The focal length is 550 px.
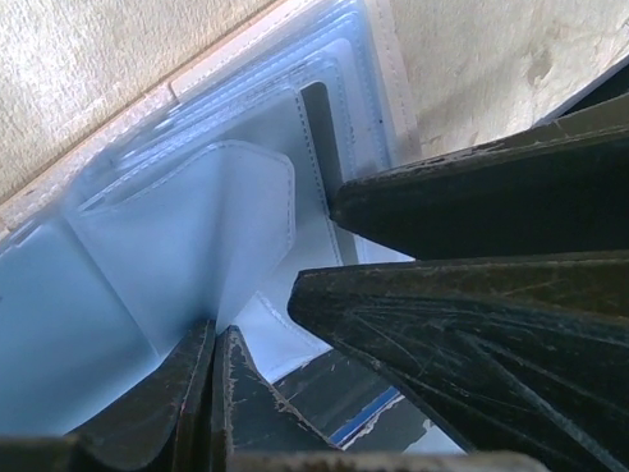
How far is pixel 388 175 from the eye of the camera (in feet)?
0.438

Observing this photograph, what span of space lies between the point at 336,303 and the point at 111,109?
6.0 cm

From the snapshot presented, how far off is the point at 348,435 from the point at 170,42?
0.555 ft

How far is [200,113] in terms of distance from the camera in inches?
4.72

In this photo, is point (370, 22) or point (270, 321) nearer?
point (370, 22)

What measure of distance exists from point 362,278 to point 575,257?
0.036 meters

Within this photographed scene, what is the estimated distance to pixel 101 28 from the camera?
3.94 inches

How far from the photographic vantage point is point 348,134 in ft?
0.494

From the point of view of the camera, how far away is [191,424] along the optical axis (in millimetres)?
80

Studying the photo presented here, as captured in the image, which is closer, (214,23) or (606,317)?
(606,317)

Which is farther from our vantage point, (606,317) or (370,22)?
(370,22)

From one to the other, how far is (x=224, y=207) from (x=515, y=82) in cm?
11.8

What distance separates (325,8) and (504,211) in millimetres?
61

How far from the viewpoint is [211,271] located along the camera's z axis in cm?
13.9

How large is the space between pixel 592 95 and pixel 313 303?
0.175 meters

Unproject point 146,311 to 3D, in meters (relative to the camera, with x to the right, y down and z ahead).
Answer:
(-0.042, 0.019, 0.133)

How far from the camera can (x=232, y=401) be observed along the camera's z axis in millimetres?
89

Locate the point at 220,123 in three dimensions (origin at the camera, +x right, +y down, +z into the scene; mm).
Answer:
(-22, -26, 124)

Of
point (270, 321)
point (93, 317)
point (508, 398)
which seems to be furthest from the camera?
point (270, 321)

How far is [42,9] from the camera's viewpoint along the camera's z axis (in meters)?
0.092

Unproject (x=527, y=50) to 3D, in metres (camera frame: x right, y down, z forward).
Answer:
(0.069, -0.061, 0.191)

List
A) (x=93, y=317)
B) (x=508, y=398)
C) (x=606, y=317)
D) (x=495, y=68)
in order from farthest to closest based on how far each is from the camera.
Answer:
(x=495, y=68)
(x=93, y=317)
(x=508, y=398)
(x=606, y=317)

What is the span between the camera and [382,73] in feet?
0.493
